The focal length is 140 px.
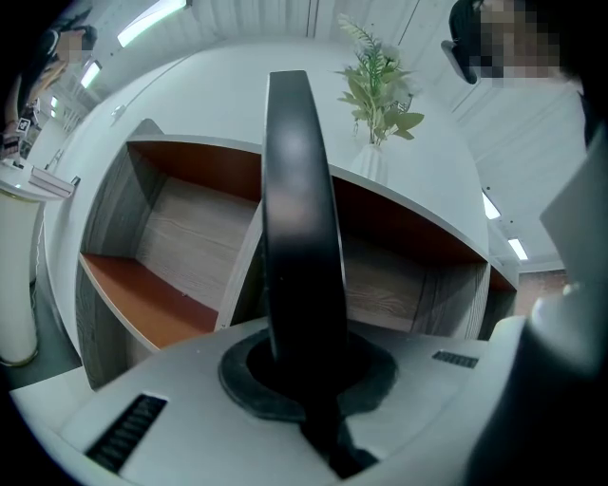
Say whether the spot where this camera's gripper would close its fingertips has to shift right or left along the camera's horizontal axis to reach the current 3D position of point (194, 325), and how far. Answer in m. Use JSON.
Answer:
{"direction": "left", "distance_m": 0.152}

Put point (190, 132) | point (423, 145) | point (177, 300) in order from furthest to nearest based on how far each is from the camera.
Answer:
point (423, 145), point (190, 132), point (177, 300)

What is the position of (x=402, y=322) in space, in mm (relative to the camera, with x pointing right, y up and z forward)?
(196, -157, 230)

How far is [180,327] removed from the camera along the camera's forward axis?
12.9 centimetres

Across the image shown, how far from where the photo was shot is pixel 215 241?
0.230 metres

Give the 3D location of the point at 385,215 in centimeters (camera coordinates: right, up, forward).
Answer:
(9.1, 3.0, 14.6)

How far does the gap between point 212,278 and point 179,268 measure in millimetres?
77

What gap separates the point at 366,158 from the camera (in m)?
0.183

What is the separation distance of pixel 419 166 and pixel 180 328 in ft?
1.899

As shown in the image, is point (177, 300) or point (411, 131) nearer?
point (177, 300)

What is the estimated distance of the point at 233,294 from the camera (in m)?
0.095

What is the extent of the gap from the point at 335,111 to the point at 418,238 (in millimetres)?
389

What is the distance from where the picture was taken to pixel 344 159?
0.904 ft

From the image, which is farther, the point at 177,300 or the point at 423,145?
the point at 423,145

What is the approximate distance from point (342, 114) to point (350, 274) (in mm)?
412

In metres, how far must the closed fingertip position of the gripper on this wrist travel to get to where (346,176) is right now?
0.116

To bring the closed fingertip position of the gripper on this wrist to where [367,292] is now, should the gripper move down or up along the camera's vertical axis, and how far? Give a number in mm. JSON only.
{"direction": "down", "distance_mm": 35}

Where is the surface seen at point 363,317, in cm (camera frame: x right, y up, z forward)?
(10.6, -13.3, 22.7)

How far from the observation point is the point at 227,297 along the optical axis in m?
0.094

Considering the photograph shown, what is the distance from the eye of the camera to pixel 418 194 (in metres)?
0.279

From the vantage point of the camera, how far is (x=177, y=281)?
214mm

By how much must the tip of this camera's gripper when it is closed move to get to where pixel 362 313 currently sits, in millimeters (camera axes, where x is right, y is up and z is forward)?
(96, -72, 118)

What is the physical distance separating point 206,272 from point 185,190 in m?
0.180

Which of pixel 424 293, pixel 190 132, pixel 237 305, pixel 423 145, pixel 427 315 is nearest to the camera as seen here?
pixel 237 305

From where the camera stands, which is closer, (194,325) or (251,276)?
(251,276)

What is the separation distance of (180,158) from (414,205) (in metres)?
0.305

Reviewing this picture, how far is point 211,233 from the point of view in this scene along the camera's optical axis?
0.760 feet
